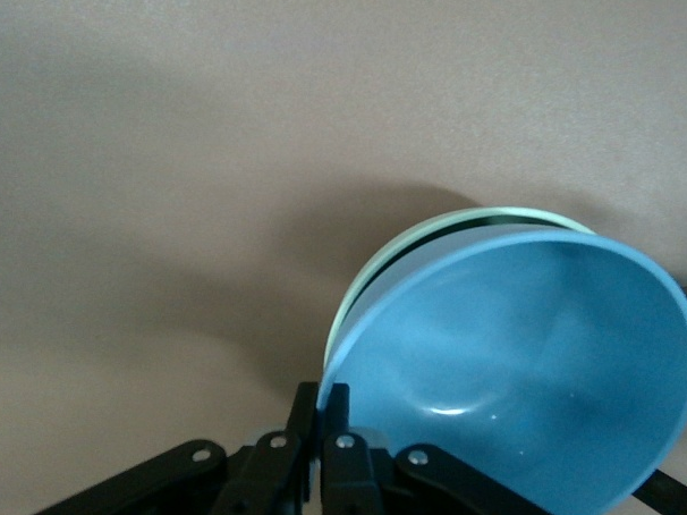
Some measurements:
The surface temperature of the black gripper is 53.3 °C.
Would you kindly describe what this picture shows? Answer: A black robotic gripper is at the rim of a blue bowl, with a pale green bowl behind it, against a plain beige-grey surface.
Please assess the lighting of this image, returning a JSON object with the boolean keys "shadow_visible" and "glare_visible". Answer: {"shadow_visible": true, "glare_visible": true}
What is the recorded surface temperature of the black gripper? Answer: 53.3 °C
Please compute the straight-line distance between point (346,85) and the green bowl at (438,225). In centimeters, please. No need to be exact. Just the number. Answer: 7
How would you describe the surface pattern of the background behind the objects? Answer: The background is a plain beige-grey surface with no printed pattern.
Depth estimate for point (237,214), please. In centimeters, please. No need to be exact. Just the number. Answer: 21
